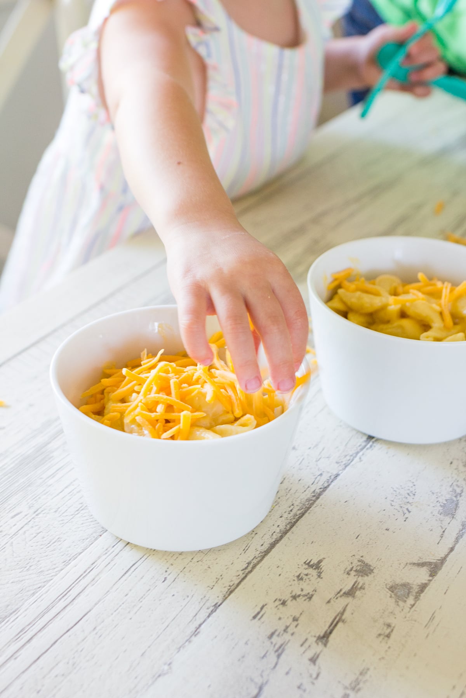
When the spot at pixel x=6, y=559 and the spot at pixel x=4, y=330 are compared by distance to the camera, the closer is the spot at pixel x=6, y=559.
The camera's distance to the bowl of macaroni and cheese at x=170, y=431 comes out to 39.1 cm.
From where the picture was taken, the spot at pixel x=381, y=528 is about 43.4 cm away.
